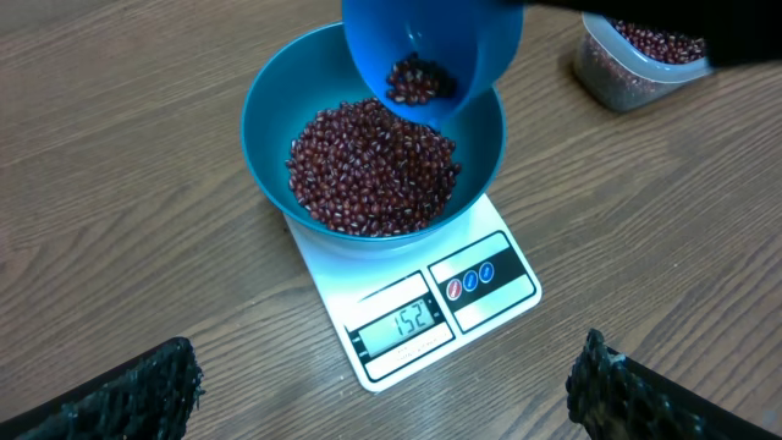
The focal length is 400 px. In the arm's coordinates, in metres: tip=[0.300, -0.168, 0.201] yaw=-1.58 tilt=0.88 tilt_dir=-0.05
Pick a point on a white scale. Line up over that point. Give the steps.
White scale: pixel (419, 295)
Where the gripper would land: (377, 386)
Offset right in the image: about 0.029 m
Offset up in the image: about 0.062 m
Image right, in the arm's axes = (cos(yaw), sin(yaw)) = (cos(-1.58), sin(-1.58)) = (-0.009, -1.000)
Image up, in the arm's axes = (-sin(yaw), cos(yaw)) = (1.000, -0.009)
Move = offset right * image right + offset up * image up = 0.029 * (-0.009, -1.000) + 0.062 * (1.000, -0.009) = (0.062, -0.030) m
Goal = tip + move = (0.300, -0.168) + (0.062, -0.030) = (0.362, -0.198) m
Distance to move = sqrt(0.062^2 + (-0.030)^2) = 0.069 m
Lined up already (within 0.02 m)? 0.069 >= 0.02, so no
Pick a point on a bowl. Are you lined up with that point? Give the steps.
Bowl: pixel (308, 78)
Where the gripper would land: (377, 386)
Offset right in the image: about -0.056 m
Offset up in the image: about 0.207 m
Image right, in the arm's axes = (cos(yaw), sin(yaw)) = (cos(-1.58), sin(-1.58)) = (-0.009, -1.000)
Image up, in the arm's axes = (-sin(yaw), cos(yaw)) = (1.000, -0.009)
Move = offset right * image right + offset up * image up = -0.056 * (-0.009, -1.000) + 0.207 * (1.000, -0.009) = (0.208, 0.054) m
Goal = tip + move = (0.300, -0.168) + (0.208, 0.054) = (0.508, -0.114) m
Distance to move = sqrt(0.208^2 + 0.054^2) = 0.215 m
Lined up (within 0.02 m)? 0.215 >= 0.02, so no
